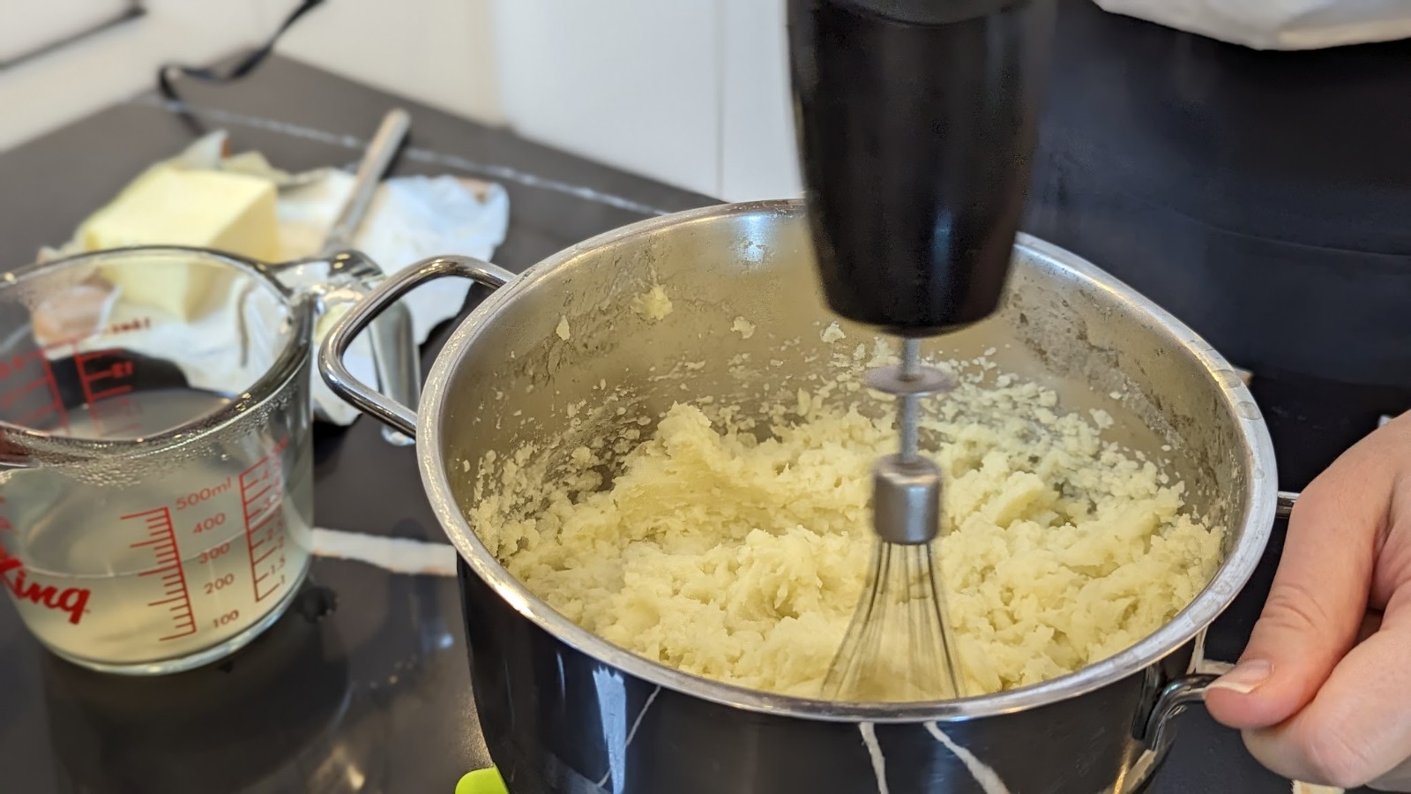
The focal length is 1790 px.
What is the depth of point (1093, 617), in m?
0.57
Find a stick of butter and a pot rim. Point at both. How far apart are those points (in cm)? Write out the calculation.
Stick of butter: pixel (183, 225), depth ≈ 76.8 cm
Pot rim: pixel (825, 708), depth ≈ 44.6 cm
Offset across the image ≈ 29.6 cm
Depth offset = 76.8 - 44.6 = 32.2 cm
Distance = √(offset across the image² + depth offset²) = √(29.6² + 32.2²) = 43.7 cm
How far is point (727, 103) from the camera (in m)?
0.81
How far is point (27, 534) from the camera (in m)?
0.61
